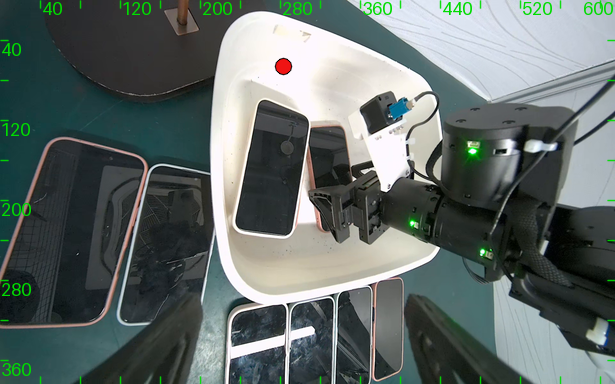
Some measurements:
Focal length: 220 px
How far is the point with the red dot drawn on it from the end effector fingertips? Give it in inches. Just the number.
10.7
